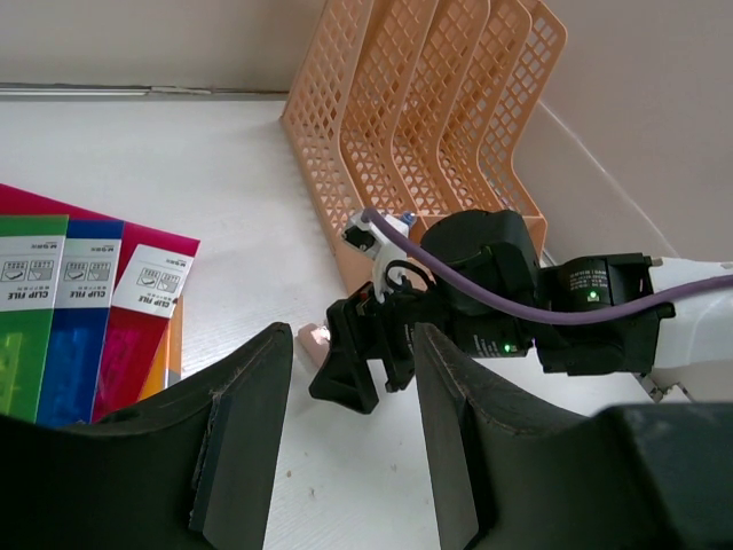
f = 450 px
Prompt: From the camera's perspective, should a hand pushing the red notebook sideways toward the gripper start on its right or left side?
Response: Left

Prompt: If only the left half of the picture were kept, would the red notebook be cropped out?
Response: No

